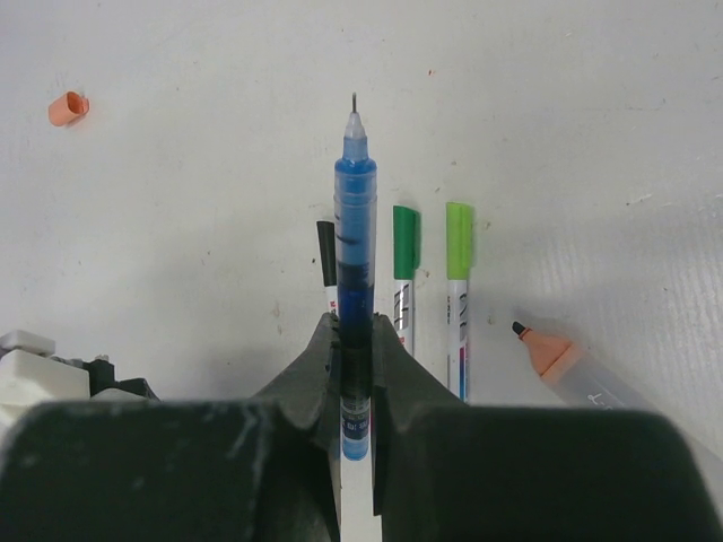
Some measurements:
Q: Work out which of the point at column 241, row 178 and the point at column 560, row 119 is closer to the camera.
A: the point at column 560, row 119 B: the point at column 241, row 178
A: A
Q: depth from camera for the point at column 186, row 217
A: 0.355 meters B: 0.221 meters
A: A
Q: Which is more close to camera, the point at column 185, row 140 or the point at column 534, row 403?
A: the point at column 185, row 140 B: the point at column 534, row 403
A: B
Q: Judging from the image, how far is the point at column 185, row 140 from the point at column 534, row 403?
A: 0.573 meters B: 0.321 meters C: 0.180 meters
A: B
Q: Checking: how far is the point at column 681, row 217 from my camera right now?
A: 0.188 meters B: 0.265 meters
A: A
Q: Does the point at column 580, row 242 lie beyond 0.1 meters of the camera?
A: Yes B: No
A: A
